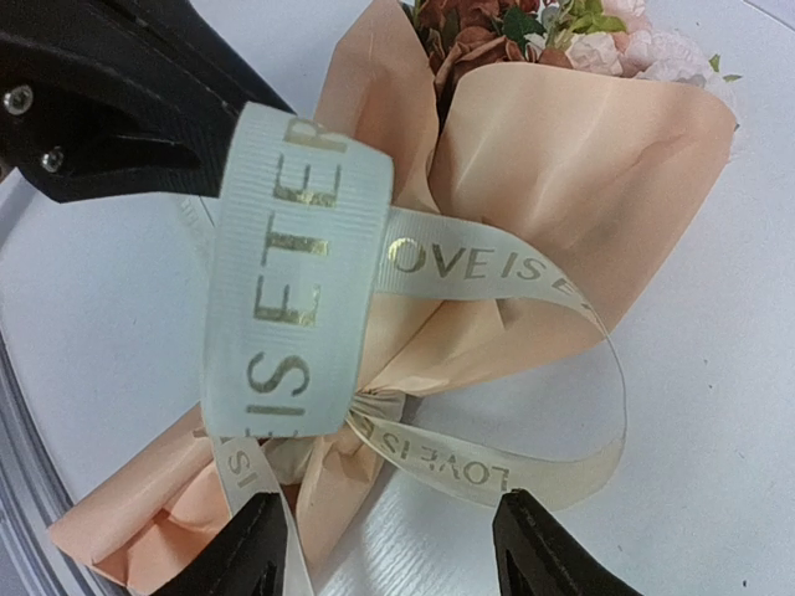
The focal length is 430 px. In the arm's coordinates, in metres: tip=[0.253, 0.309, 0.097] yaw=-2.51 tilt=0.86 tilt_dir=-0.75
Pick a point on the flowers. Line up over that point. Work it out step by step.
Flowers: pixel (547, 25)
Where the gripper would land: (439, 487)
Error right in the picture ≈ 0.086 m
Error up in the picture ≈ 0.245 m
Picture right, in the arm's axes = (cos(yaw), sin(yaw)) = (cos(-2.51), sin(-2.51)) = (-0.807, -0.590)
Picture up, in the arm's axes = (-sin(yaw), cos(yaw)) = (0.590, -0.807)
Move = error right · picture right + error up · picture up = 0.086 · (-0.807, -0.590) + 0.245 · (0.590, -0.807) = (0.075, -0.248) m
Goal = tip + move = (0.253, 0.309) + (0.075, -0.248) = (0.328, 0.061) m
Distance to move = √(0.075² + (-0.248)²) = 0.259 m
Already lined up (within 0.02 m)? 0.259 ≥ 0.02, so no
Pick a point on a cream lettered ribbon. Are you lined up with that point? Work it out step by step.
Cream lettered ribbon: pixel (298, 273)
Where the gripper would land: (439, 487)
Error right in the picture ≈ -0.005 m
Error up in the picture ≈ 0.040 m
Picture right, in the arm's axes = (cos(yaw), sin(yaw)) = (cos(-2.51), sin(-2.51)) = (-0.807, -0.590)
Picture up, in the arm's axes = (-sin(yaw), cos(yaw)) = (0.590, -0.807)
Move = error right · picture right + error up · picture up = -0.005 · (-0.807, -0.590) + 0.040 · (0.590, -0.807) = (0.028, -0.029) m
Goal = tip + move = (0.253, 0.309) + (0.028, -0.029) = (0.281, 0.280) m
Distance to move = √(0.028² + (-0.029)²) = 0.040 m
Lined up (within 0.02 m)? 0.040 ≥ 0.02, so no
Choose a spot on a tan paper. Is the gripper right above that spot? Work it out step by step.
Tan paper: pixel (572, 162)
Where the gripper would land: (439, 487)
Error right in the picture ≈ 0.061 m
Error up in the picture ≈ 0.108 m
Picture right, in the arm's axes = (cos(yaw), sin(yaw)) = (cos(-2.51), sin(-2.51)) = (-0.807, -0.590)
Picture up, in the arm's axes = (-sin(yaw), cos(yaw)) = (0.590, -0.807)
Move = error right · picture right + error up · picture up = 0.061 · (-0.807, -0.590) + 0.108 · (0.590, -0.807) = (0.014, -0.123) m
Goal = tip + move = (0.253, 0.309) + (0.014, -0.123) = (0.267, 0.186) m
Distance to move = √(0.014² + (-0.123)²) = 0.124 m
Lined up (within 0.02 m)? 0.124 ≥ 0.02, so no
